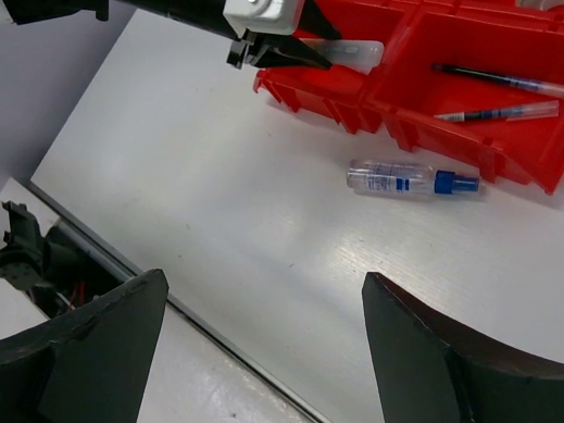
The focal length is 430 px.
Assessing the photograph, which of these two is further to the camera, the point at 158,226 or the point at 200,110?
the point at 200,110

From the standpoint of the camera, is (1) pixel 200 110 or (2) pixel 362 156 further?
(1) pixel 200 110

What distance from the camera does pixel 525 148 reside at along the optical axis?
1.330ft

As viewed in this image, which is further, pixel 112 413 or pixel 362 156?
pixel 362 156

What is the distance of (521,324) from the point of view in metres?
0.359

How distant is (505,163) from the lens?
364 millimetres

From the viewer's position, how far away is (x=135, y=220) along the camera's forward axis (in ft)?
1.997

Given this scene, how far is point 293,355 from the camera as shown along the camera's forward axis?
43.8 cm

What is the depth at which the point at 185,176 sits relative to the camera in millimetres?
593

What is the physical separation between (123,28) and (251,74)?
0.395 m

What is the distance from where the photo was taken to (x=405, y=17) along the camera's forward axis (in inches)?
16.66

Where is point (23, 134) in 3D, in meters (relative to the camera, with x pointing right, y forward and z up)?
(-0.471, 0.771, 0.140)

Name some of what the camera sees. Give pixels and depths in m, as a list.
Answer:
- white table (248, 218): 0.522 m

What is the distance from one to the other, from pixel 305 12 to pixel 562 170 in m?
0.258

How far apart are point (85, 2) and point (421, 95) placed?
0.333 meters

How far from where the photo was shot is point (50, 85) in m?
0.777

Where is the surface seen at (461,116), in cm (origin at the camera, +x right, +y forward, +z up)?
(18.2, 43.6, 9.6)

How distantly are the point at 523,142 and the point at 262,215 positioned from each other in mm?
284
